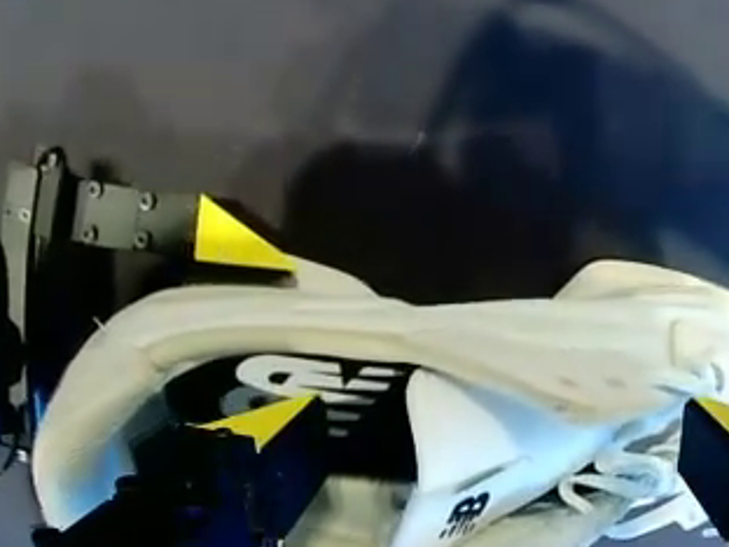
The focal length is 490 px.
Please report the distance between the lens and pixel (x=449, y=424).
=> 9.9 cm.
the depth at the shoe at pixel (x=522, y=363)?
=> 10.5 cm.
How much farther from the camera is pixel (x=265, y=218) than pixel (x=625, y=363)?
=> 8.5 cm.
